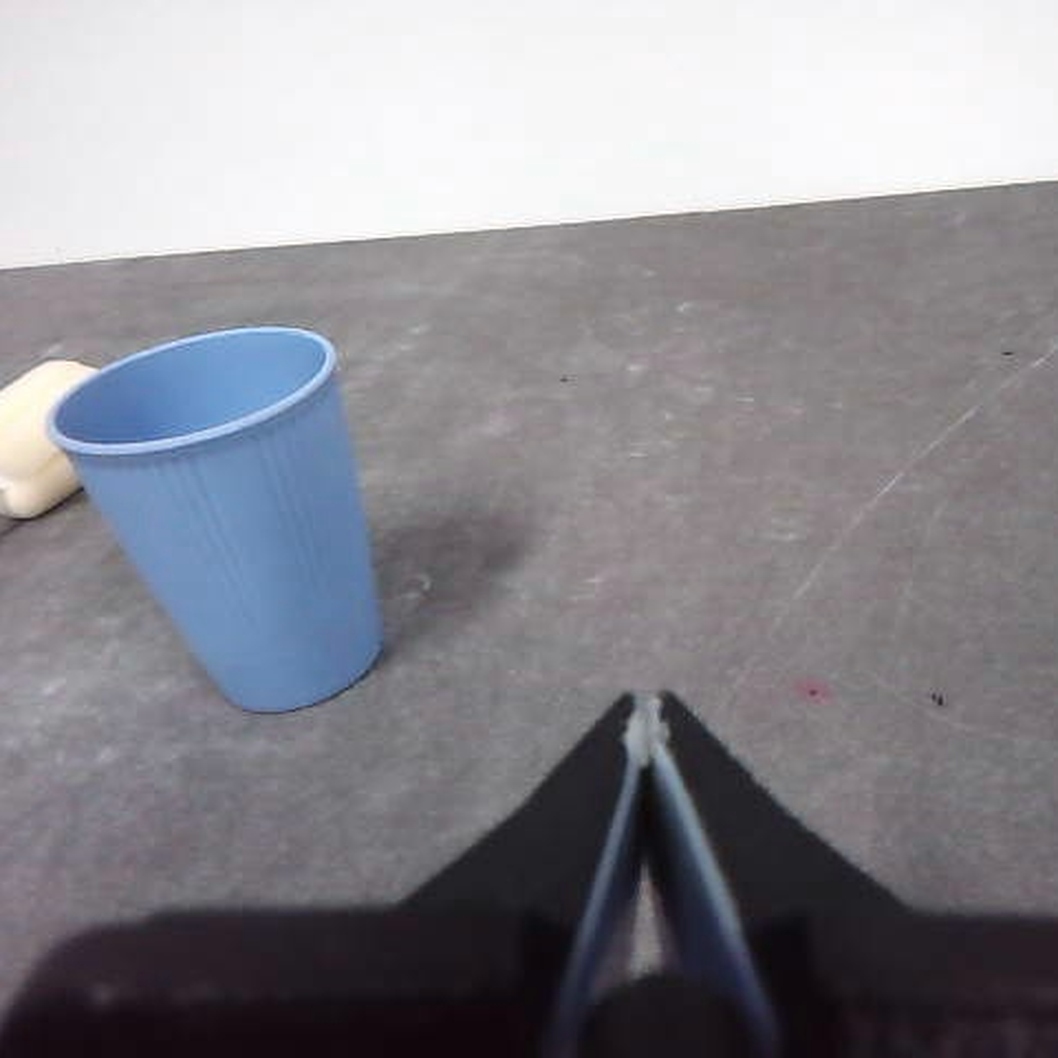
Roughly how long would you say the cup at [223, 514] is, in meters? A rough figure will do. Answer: 0.12 m
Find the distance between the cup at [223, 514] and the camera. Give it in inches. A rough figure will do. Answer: 10 in
